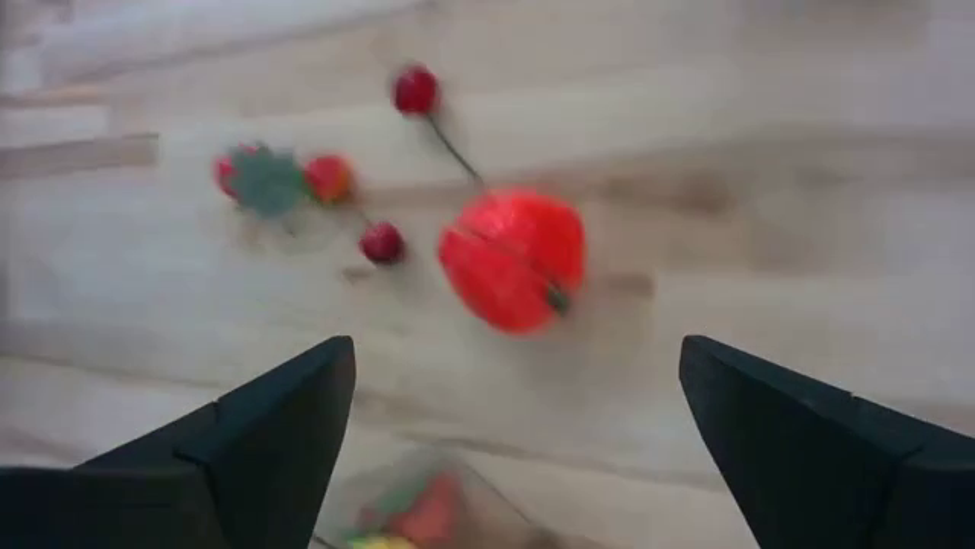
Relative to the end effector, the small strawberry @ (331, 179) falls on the left.
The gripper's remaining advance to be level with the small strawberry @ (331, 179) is 17 cm.
